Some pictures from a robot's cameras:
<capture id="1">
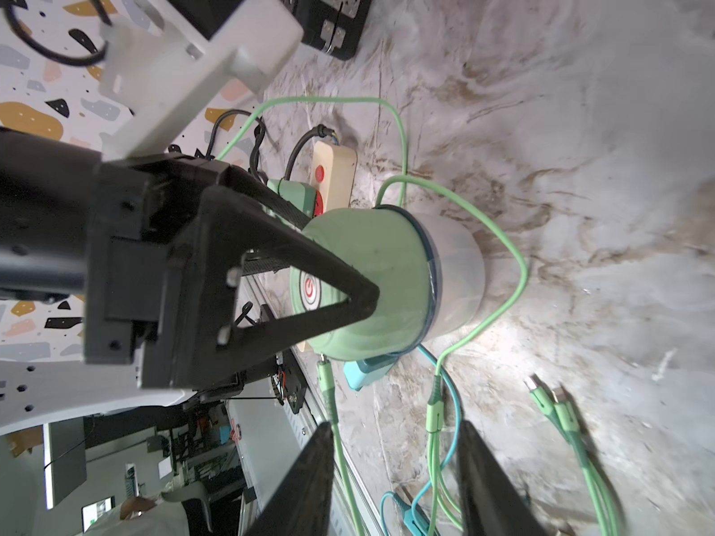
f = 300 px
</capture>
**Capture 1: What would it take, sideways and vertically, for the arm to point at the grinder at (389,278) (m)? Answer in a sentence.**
Shift 0.004 metres to the left and 0.014 metres up.

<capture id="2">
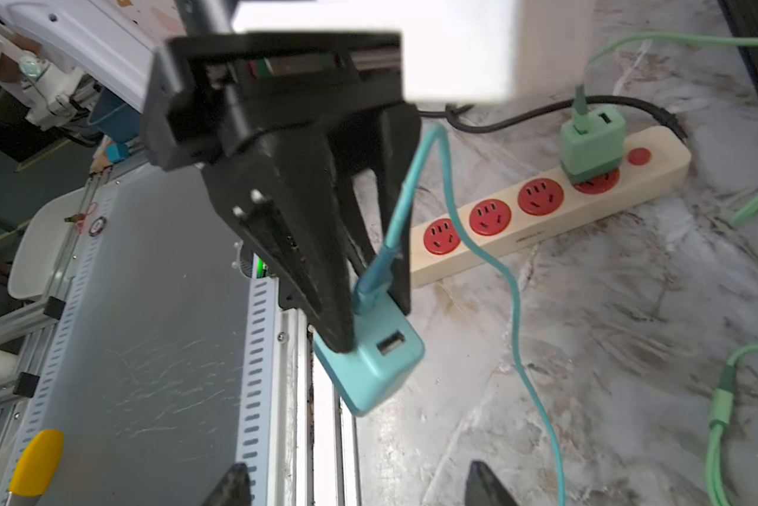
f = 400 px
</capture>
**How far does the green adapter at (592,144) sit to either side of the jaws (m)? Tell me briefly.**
Maybe 0.176 metres to the right.

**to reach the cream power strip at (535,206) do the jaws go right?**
Yes

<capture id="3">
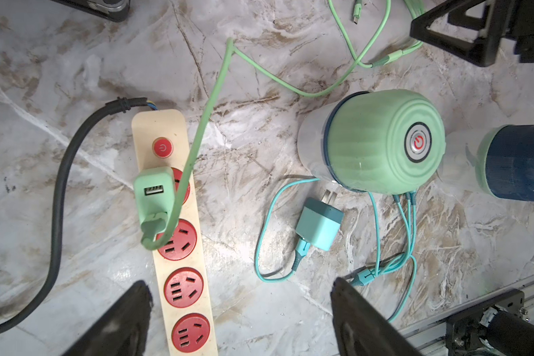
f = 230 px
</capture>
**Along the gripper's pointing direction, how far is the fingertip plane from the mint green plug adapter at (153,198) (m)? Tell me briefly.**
Estimated 0.069 metres.

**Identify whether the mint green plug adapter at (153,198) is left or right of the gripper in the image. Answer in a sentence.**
Pretty sure it's left.

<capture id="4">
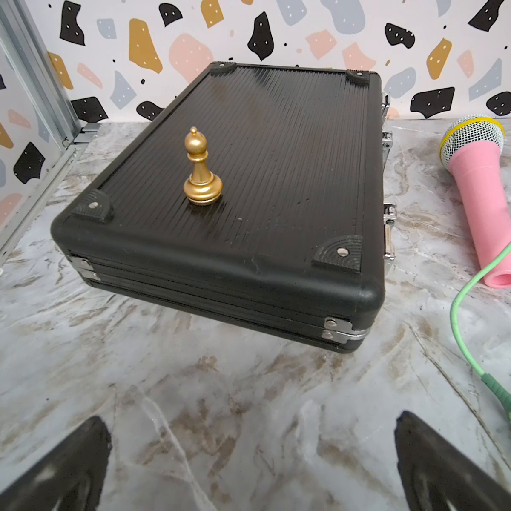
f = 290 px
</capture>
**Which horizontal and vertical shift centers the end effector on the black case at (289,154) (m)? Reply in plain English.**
0.030 metres to the right and 0.059 metres up, then it's aligned.

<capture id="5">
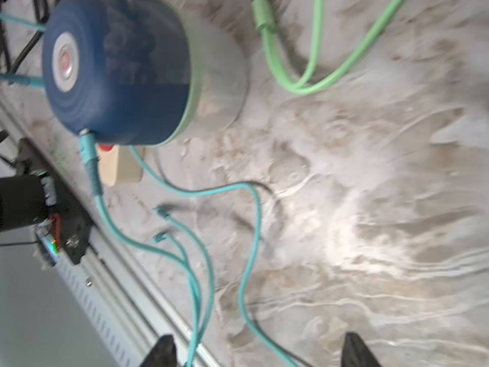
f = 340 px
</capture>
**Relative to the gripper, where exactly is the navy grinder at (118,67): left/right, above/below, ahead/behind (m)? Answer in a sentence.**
That's 0.073 metres to the left, 0.049 metres up and 0.109 metres forward.

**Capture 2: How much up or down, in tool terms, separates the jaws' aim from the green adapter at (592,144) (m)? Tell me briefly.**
0.024 metres up in the tool frame.

